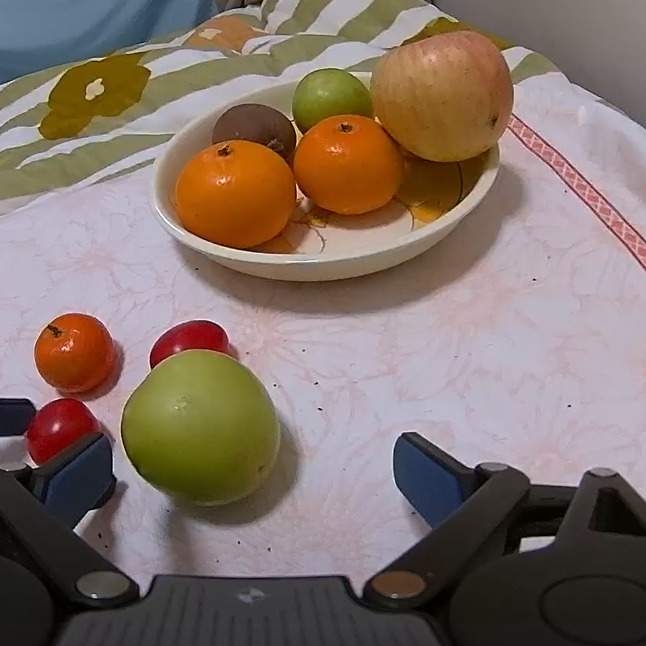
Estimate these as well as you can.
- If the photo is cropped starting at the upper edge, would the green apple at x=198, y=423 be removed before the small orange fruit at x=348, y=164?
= no
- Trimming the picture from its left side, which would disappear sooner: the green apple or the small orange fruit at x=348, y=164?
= the green apple
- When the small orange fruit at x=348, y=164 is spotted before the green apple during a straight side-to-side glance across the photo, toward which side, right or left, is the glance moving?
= left
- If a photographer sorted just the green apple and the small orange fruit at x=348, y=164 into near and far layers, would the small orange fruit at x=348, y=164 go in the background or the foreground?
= the background
